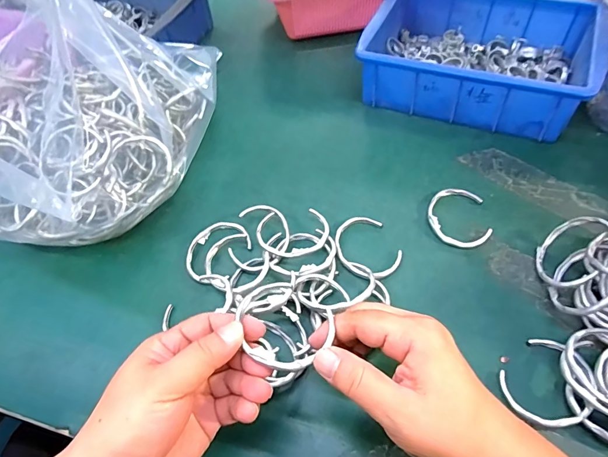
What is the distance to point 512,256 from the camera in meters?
0.350

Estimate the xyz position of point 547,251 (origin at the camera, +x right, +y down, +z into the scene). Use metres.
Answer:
(0.218, 0.021, 0.348)

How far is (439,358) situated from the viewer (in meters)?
0.209

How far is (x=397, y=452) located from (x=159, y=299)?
0.235 meters

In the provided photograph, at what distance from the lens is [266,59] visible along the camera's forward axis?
0.567 meters

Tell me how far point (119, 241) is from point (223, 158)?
0.485 feet

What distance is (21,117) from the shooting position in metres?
0.384

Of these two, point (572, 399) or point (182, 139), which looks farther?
point (182, 139)

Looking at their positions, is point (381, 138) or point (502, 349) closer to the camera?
point (502, 349)

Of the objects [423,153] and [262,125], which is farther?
[262,125]

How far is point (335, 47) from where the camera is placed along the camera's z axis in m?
0.566

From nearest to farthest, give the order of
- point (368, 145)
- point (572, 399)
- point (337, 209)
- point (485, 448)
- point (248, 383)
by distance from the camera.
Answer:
point (485, 448) < point (248, 383) < point (572, 399) < point (337, 209) < point (368, 145)

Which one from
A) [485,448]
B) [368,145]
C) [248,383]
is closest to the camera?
[485,448]

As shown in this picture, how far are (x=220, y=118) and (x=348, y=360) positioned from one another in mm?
379

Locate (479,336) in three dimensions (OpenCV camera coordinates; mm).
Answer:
(141, 87, 313)

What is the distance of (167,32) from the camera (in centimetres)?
53.0

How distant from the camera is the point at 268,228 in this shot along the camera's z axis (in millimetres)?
388

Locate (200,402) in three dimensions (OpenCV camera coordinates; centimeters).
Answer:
(-6.4, 10.8, 24.2)

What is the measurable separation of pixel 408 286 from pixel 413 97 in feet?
0.752

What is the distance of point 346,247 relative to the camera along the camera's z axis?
1.212 feet

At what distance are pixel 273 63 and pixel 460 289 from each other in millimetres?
407

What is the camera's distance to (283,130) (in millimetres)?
479

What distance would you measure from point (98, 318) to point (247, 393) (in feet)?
0.652
